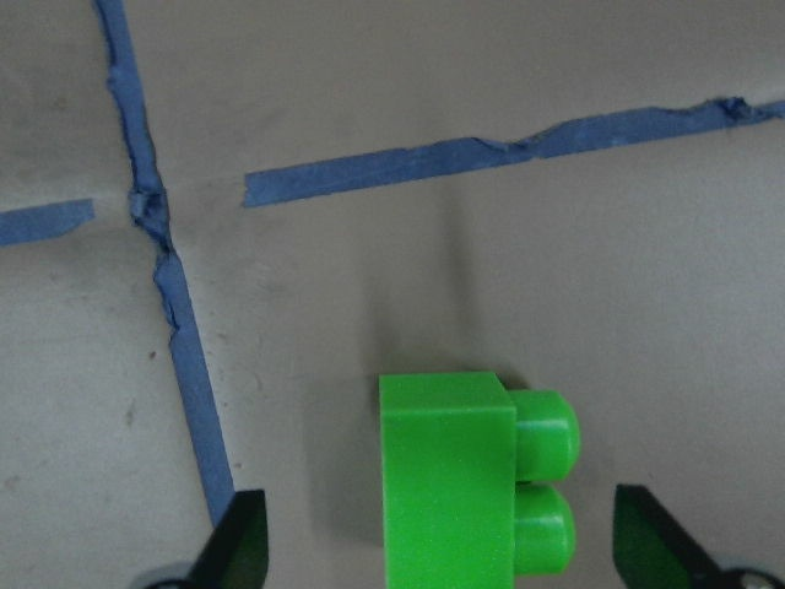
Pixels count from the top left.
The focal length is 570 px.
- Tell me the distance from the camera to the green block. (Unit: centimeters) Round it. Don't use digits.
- Sixteen centimetres.
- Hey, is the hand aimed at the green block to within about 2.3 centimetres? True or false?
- True.
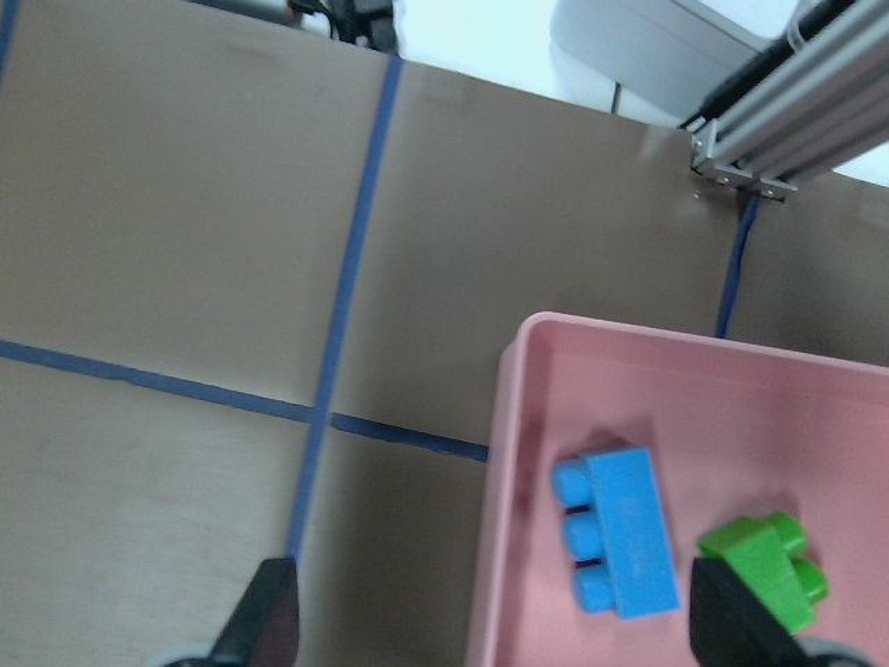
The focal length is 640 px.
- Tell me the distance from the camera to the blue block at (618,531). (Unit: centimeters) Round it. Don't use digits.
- Thirty-nine centimetres.
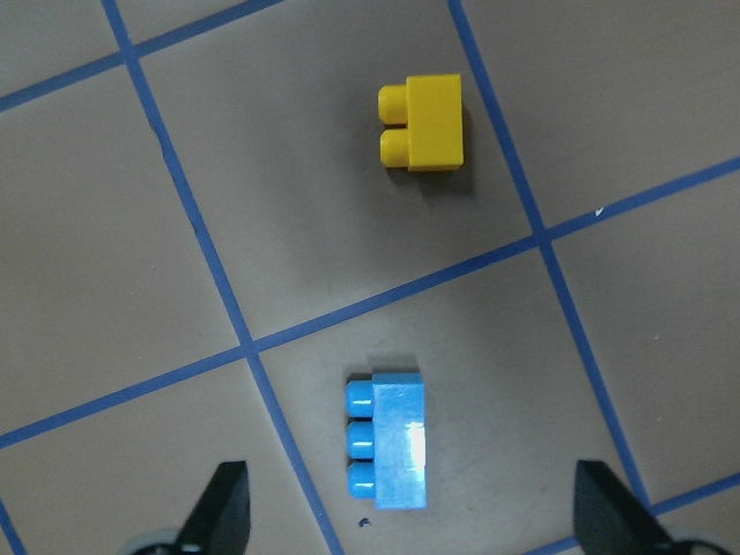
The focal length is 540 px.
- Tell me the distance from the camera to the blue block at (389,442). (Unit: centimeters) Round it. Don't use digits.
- Thirty-nine centimetres.
